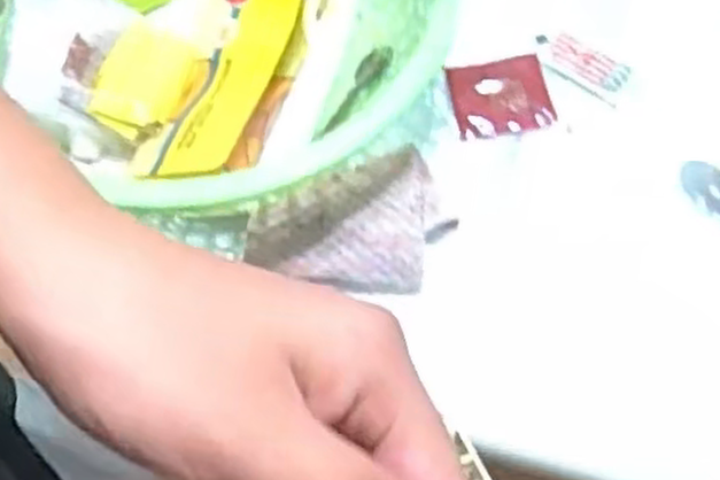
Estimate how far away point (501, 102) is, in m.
0.640
